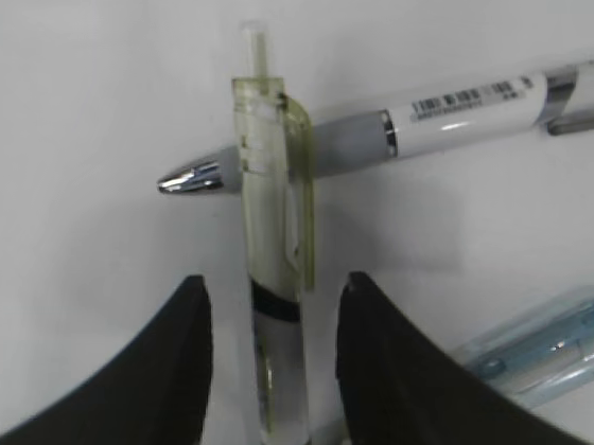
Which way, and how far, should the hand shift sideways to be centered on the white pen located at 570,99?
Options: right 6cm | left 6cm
right 6cm
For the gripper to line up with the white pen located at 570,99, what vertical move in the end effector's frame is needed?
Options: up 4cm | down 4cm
up 4cm
